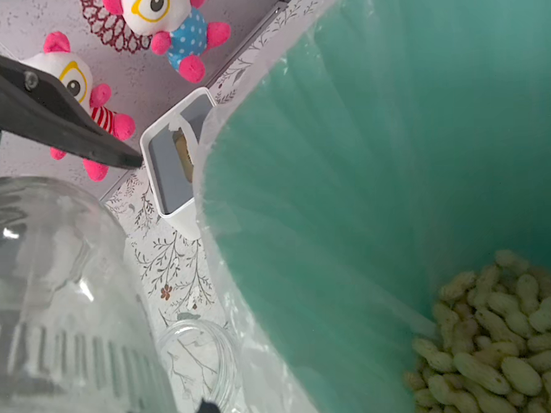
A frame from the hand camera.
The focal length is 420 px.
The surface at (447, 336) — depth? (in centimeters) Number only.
31.7

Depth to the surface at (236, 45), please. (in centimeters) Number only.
73.1

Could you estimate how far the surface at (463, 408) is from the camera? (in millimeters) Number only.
290

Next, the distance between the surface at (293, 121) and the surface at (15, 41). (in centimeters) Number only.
53.3

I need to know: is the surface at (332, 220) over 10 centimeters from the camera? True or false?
True

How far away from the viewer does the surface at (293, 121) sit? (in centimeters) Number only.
21.5

